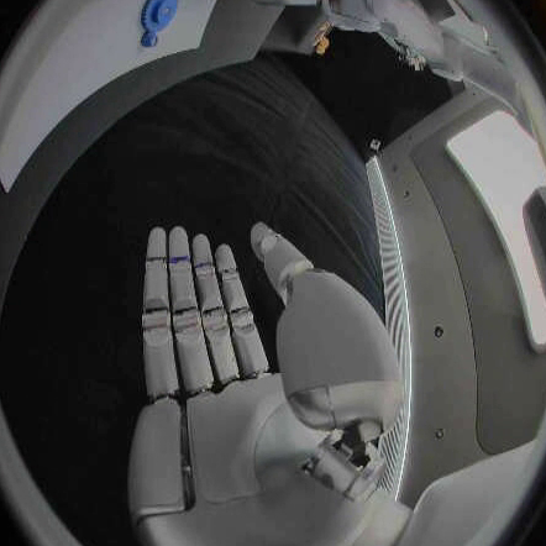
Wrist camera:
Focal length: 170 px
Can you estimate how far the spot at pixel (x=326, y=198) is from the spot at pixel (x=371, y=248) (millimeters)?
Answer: 828 mm
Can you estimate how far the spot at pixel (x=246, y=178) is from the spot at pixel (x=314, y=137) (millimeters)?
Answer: 1195 mm
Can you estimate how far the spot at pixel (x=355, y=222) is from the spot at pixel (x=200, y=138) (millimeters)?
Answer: 1532 mm
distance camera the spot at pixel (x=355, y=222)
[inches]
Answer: 63.0 in
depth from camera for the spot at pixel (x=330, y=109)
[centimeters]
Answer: 234.6 cm
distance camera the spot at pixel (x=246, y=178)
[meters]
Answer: 0.840 m
